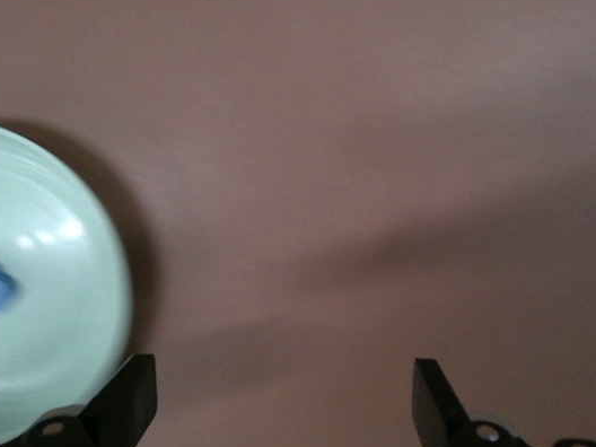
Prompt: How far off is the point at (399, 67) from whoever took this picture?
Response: Roughly 26.0 centimetres.

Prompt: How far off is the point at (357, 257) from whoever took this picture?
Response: Roughly 27.7 centimetres.

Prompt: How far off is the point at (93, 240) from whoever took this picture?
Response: Roughly 27.3 centimetres.

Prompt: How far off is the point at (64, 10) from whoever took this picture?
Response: Roughly 26.8 centimetres.

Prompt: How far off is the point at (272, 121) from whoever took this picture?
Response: Roughly 26.9 centimetres.

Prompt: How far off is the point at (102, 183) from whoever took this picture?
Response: Roughly 27.9 centimetres.

